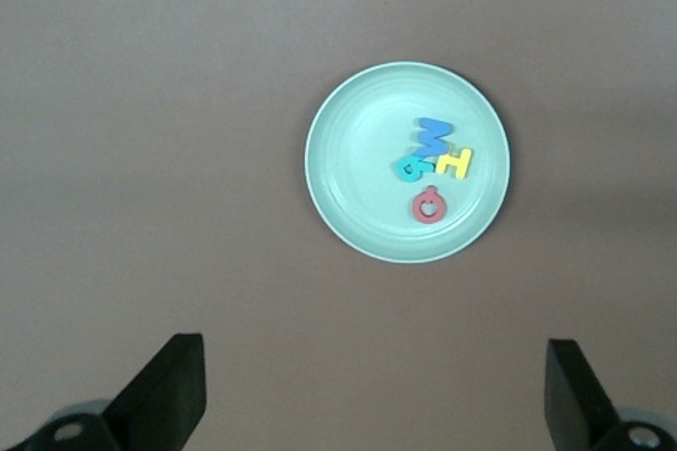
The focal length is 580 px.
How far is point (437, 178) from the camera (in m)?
0.58
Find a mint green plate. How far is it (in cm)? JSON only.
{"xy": [366, 127], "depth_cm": 58.1}
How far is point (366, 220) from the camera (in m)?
0.59
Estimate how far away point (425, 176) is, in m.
0.58
